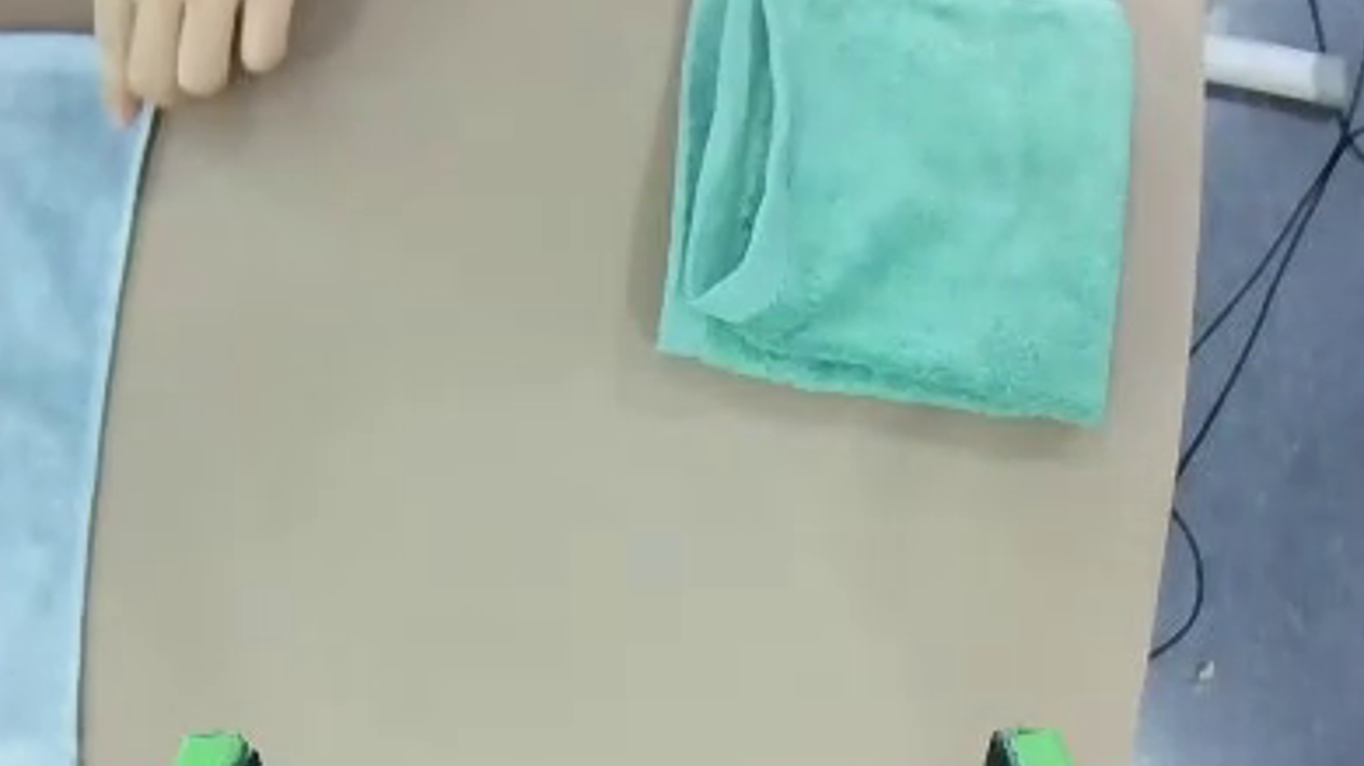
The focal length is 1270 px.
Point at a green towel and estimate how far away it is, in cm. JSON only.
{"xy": [900, 124], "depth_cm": 46.0}
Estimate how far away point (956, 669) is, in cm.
48.4
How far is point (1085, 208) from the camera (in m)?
0.456
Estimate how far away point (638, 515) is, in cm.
50.4
